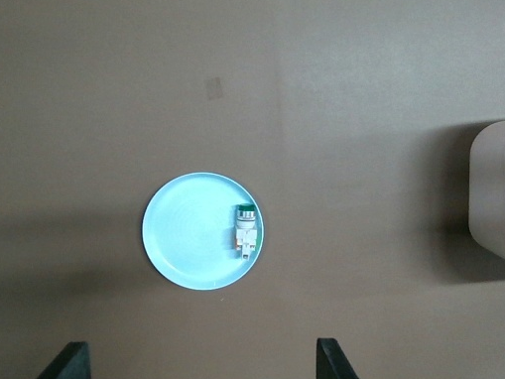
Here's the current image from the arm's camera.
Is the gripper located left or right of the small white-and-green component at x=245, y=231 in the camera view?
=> left
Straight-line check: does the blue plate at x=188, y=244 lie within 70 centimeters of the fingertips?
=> yep
